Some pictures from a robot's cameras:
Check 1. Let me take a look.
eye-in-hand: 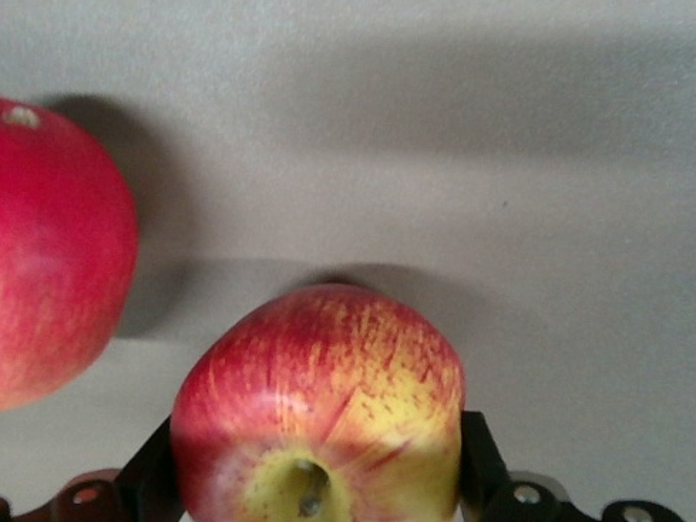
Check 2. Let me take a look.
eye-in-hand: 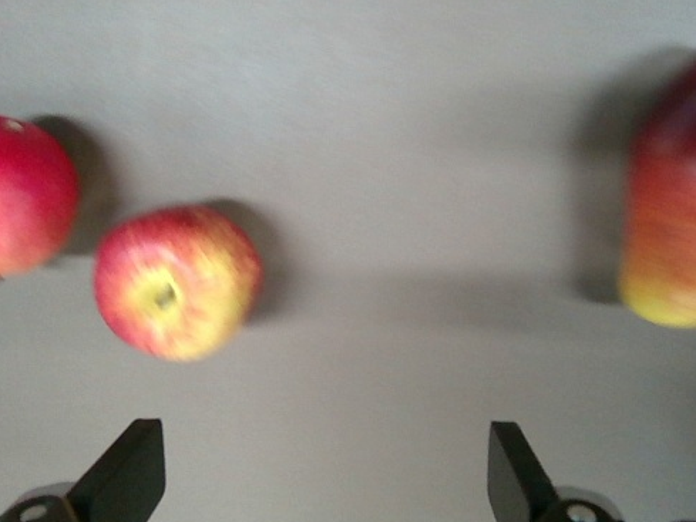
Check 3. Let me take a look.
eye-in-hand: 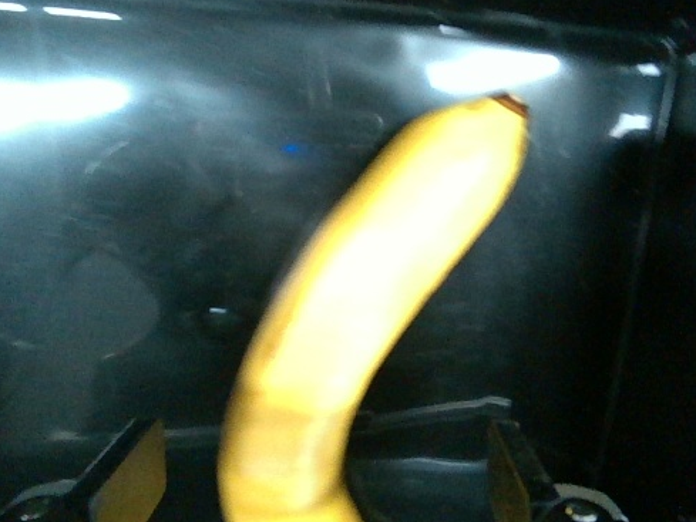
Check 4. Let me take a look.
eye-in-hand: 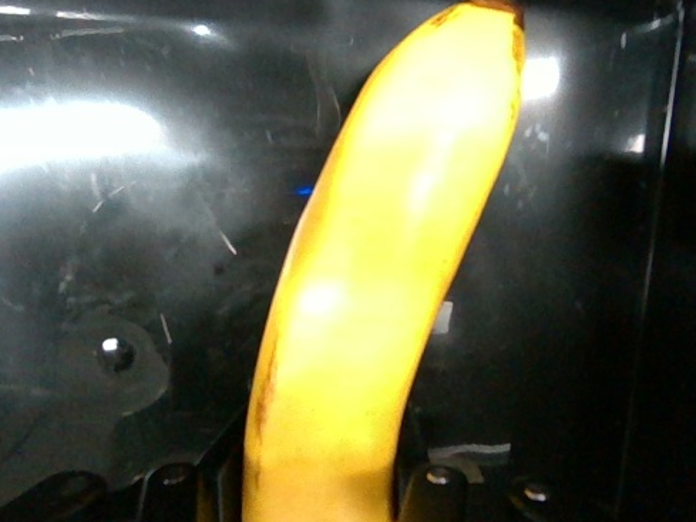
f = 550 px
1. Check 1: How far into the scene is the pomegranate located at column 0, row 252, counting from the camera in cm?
11.1 cm
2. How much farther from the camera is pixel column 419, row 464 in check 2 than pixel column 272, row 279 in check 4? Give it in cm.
17.2 cm
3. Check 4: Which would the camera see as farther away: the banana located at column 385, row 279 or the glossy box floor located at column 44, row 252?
the glossy box floor
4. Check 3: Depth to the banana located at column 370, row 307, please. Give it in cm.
15.9 cm
